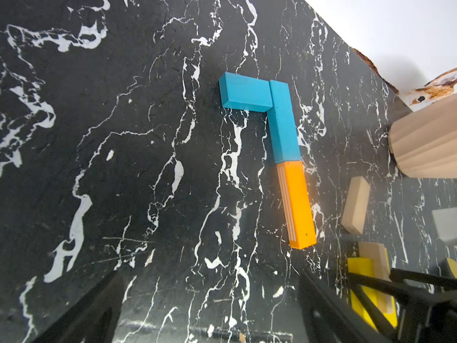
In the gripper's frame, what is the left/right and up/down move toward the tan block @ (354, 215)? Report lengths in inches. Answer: right by 7.3; down by 3.0
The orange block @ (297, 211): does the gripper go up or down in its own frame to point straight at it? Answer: down
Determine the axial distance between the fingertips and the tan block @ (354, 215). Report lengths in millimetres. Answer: 138
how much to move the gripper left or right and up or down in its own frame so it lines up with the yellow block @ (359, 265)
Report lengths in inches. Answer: right by 7.3; down by 4.8
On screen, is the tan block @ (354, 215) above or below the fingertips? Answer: above
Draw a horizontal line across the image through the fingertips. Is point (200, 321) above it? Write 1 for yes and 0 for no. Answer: 0
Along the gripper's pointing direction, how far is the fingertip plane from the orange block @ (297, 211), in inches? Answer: 4.2
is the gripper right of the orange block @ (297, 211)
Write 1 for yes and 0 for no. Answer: 0
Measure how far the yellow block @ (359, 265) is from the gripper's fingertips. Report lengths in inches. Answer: 9.7
